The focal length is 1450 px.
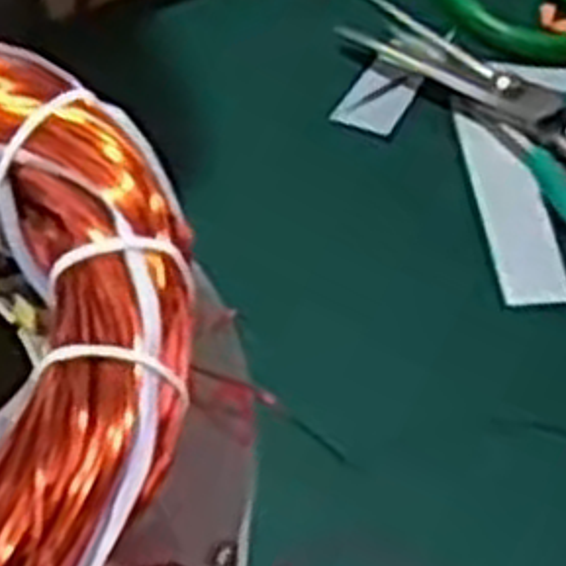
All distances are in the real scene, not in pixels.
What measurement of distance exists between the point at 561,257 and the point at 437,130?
7.3cm

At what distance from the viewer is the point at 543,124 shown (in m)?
0.526

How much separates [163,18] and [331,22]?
0.065 metres

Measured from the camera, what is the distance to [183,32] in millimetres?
559

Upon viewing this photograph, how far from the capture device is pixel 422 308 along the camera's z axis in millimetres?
472

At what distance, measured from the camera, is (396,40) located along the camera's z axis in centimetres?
56.6

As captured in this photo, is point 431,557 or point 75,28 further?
point 75,28

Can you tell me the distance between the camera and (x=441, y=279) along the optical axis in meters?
0.484

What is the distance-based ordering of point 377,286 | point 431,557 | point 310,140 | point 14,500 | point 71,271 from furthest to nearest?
point 310,140 → point 377,286 → point 431,557 → point 71,271 → point 14,500

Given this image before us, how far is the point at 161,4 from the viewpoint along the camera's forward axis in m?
0.569

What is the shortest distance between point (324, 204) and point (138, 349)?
0.285 metres

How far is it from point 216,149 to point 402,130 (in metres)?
0.070

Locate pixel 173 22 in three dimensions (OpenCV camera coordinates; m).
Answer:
(-0.042, -0.099, 0.561)

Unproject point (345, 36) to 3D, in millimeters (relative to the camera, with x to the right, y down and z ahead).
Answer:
(23, -94, 566)

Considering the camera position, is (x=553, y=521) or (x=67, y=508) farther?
(x=553, y=521)

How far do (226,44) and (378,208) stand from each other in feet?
0.327

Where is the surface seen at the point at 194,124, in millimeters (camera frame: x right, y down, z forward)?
(-32, -57, 524)

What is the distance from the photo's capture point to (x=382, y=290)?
475mm

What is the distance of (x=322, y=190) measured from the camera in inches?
19.99

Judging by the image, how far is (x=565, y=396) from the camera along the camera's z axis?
0.455 m

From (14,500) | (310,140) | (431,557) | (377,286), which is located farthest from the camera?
(310,140)

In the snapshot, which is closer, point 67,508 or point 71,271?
point 67,508

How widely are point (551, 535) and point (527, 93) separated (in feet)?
0.583
